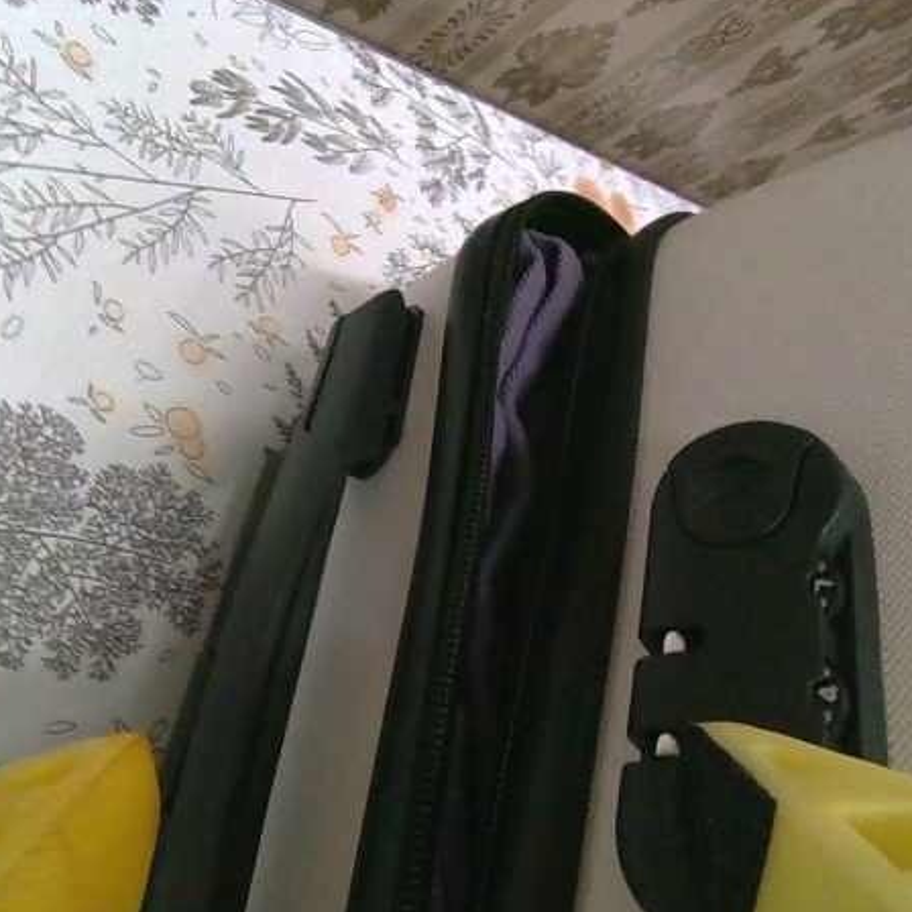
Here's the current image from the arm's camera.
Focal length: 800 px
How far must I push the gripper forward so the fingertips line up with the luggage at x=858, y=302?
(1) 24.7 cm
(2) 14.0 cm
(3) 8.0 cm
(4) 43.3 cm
(3) 8.0 cm
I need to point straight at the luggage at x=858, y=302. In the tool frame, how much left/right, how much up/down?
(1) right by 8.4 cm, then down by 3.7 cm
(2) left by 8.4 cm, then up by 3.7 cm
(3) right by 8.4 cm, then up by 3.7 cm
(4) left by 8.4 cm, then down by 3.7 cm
(3) right by 8.4 cm, then up by 3.7 cm
